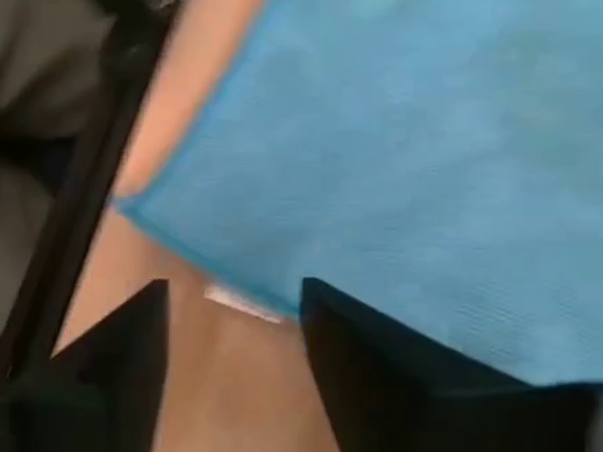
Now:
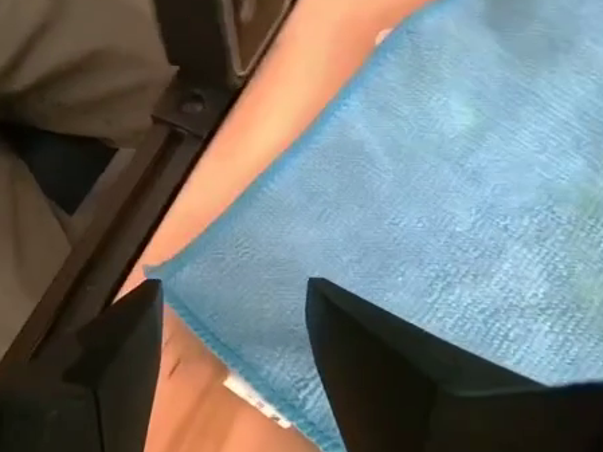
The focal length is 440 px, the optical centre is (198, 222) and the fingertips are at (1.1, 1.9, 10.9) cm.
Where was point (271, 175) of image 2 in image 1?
[215, 100]
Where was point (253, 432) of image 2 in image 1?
[242, 334]
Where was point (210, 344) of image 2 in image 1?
[191, 259]
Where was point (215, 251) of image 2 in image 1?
[178, 178]
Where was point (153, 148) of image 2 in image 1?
[108, 103]
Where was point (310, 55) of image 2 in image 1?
out of view
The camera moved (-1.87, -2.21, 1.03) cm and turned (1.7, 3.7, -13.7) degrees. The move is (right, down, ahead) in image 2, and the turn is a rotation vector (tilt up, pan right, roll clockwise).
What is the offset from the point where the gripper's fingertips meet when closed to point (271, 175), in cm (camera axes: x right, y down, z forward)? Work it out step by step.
In image 1: (215, 100)
Lens distortion: small
Without the rotation = (215, 100) rotated by (-1.7, -3.7, 13.7) degrees = (213, 118)
Parallax in x = 213 - 271 = -58 px
Pixels from centre = 213 - 198 = 15 px
Depth = (focal length × move right - pixels from centre × move ahead) / parallax = (440 × (-1.87) - 15 × 1.03) / (-58) = (-822.8 - 15.45) / (-58) = -838.25 / (-58) = 14.5 cm
Right of the camera = (x - centre x) × depth / focal length = (271 - 198) × 14.5 / 440 = 2.4 cm
Down from the camera = (y - centre y) × depth / focal length = (175 - 222) × 14.5 / 440 = -1.5 cm
From the fingertips = (right, down, depth) - fingertips = (2.4, -1.5, 14.5) - (1.1, 1.9, 10.9) = (1.3, -3.4, 3.6) cm
If I closed now, would that point be between the fingertips? no
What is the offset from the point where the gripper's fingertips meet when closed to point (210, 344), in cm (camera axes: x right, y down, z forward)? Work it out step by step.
In image 1: (191, 259)
Lens distortion: small
Without the rotation = (191, 259) rotated by (-1.7, -3.7, 13.7) degrees = (153, 266)
Parallax in y = 266 - 344 = -78 px
Pixels from centre = 266 - 222 = 44 px
Depth = (focal length × move down - pixels from centre × move ahead) / parallax = (440 × (-2.21) - 44 × 1.03) / (-78) = (-972.4 - 45.32) / (-78) = -1017.72 / (-78) = 13.0 cm
Right of the camera = (x - centre x) × depth / focal length = (210 - 198) × 13.0 / 440 = 0.4 cm
Down from the camera = (y - centre y) × depth / focal length = (344 - 222) × 13.0 / 440 = 3.6 cm
From the fingertips = (right, down, depth) - fingertips = (0.4, 3.6, 13.0) - (1.1, 1.9, 10.9) = (-0.7, 1.7, 2.1) cm
If I closed now, would that point be between the fingertips? no
